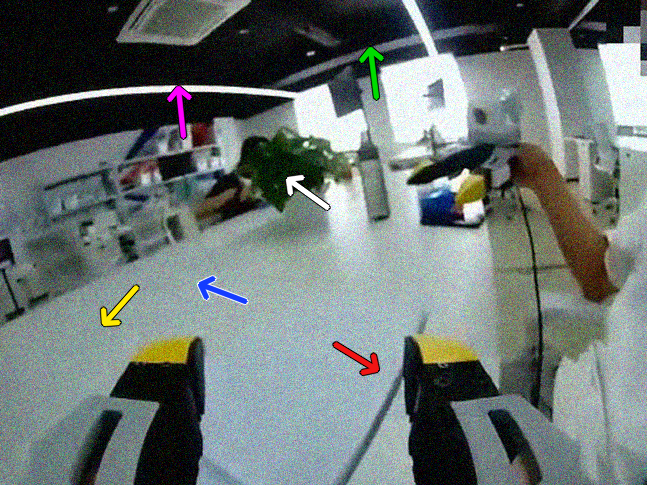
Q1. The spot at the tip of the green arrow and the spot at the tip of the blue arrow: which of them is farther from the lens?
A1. The spot at the tip of the green arrow

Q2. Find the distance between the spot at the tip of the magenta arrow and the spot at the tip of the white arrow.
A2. Approx. 402.1 centimeters

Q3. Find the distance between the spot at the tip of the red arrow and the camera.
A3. Approx. 27.7 centimeters

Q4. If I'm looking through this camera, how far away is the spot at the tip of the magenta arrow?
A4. Approx. 342.5 centimeters

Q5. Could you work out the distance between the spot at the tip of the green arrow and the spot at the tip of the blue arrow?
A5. Approx. 540.4 centimeters

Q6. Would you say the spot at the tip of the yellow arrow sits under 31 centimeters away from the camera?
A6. No

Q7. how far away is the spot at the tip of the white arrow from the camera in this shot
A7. Approx. 82.6 centimeters

